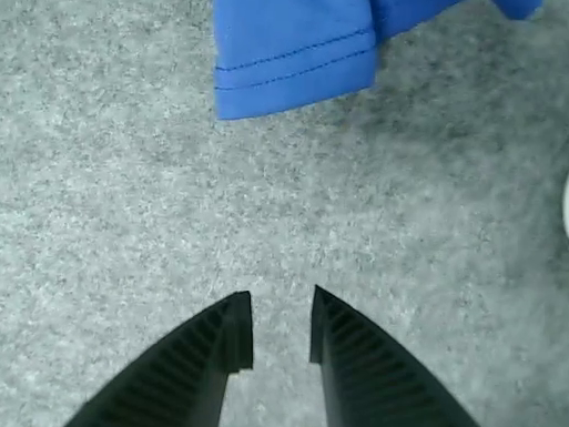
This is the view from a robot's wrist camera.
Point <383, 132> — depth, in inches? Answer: Approximately 7.4 inches.
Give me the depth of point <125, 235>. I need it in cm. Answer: 20.2 centimeters from the camera.
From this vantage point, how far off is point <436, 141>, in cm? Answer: Around 19.0 centimeters.
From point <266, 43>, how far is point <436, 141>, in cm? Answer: Best guess: 7.4 centimeters.
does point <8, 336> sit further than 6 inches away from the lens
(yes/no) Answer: yes
